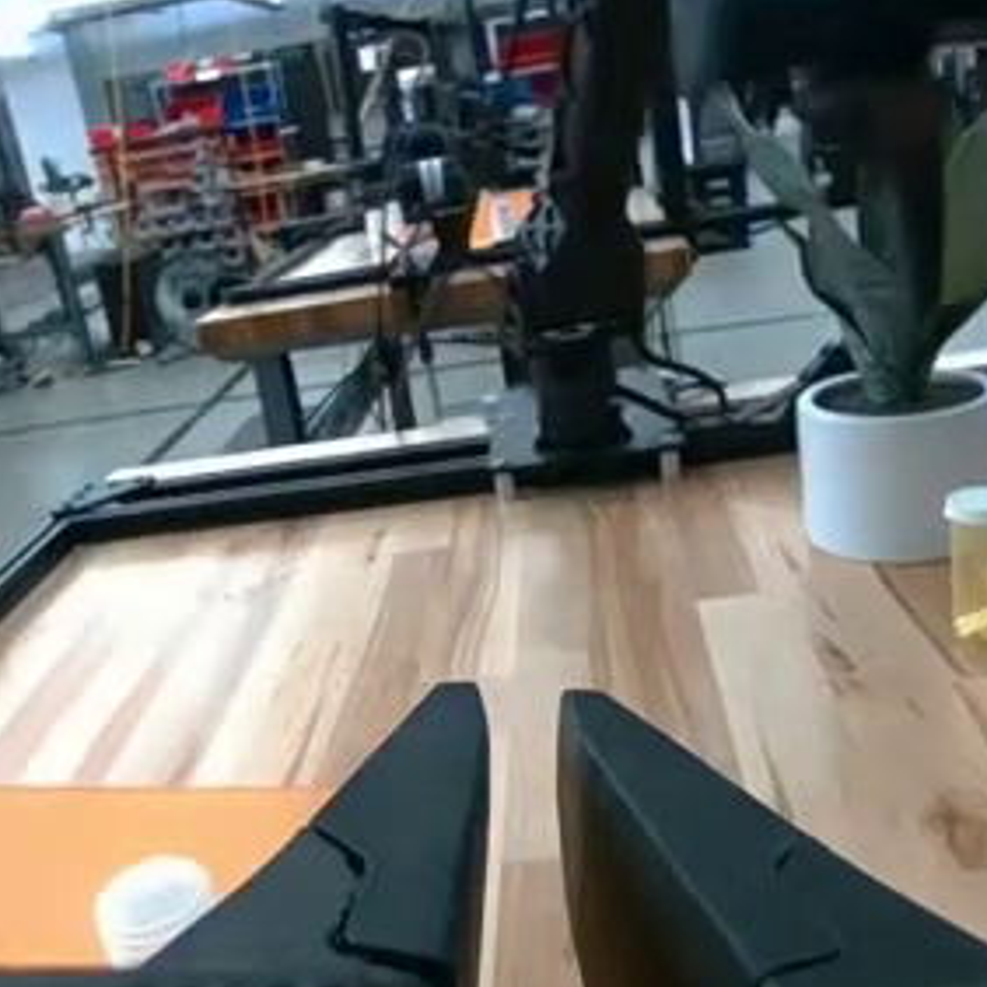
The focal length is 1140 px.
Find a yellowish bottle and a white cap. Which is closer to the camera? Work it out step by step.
Yellowish bottle: at (985, 505), depth ~ 45.3 cm
White cap: at (159, 894), depth ~ 31.5 cm
Compare the depths: 31.5 < 45.3
Answer: white cap
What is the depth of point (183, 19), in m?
4.73
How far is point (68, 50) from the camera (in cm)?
476.1
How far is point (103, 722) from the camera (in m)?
0.58
